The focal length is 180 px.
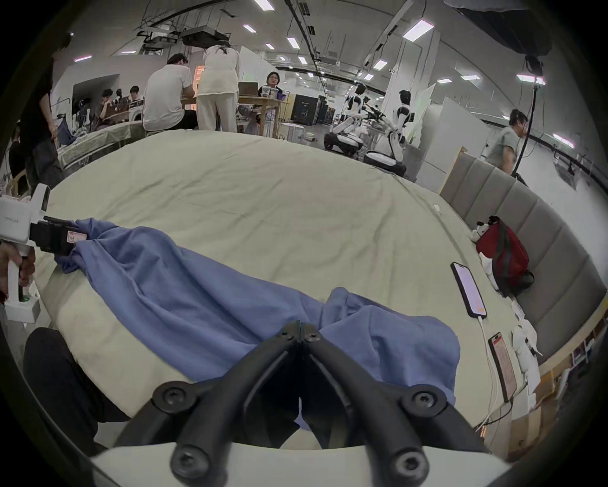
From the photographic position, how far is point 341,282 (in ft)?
0.824

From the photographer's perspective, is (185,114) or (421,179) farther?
(421,179)

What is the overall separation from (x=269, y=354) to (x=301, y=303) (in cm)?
10.3

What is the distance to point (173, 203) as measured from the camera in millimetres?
299

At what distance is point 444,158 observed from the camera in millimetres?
2137

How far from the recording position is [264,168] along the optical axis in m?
0.517

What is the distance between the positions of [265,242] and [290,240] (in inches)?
1.67

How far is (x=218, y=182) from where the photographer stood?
395mm

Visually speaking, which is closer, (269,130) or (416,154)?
(269,130)

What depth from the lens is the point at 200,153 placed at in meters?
0.541

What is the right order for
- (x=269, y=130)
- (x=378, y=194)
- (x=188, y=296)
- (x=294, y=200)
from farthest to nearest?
(x=269, y=130)
(x=378, y=194)
(x=294, y=200)
(x=188, y=296)

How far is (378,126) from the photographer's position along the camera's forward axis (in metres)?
2.812

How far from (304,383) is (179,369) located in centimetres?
12.4

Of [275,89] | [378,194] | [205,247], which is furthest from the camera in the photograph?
[275,89]

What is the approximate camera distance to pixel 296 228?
0.320 meters

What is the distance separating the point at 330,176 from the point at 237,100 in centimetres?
139.4

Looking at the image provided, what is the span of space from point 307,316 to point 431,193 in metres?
1.111

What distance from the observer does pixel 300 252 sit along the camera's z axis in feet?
0.913

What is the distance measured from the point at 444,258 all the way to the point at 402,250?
0.512ft

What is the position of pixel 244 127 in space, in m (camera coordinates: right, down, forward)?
(-0.946, -1.829, 2.377)

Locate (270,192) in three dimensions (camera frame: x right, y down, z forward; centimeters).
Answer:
(-7.8, -11.9, 40.4)

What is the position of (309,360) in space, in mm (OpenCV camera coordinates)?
(2, 54, 72)

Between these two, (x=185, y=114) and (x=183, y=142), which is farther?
(x=185, y=114)
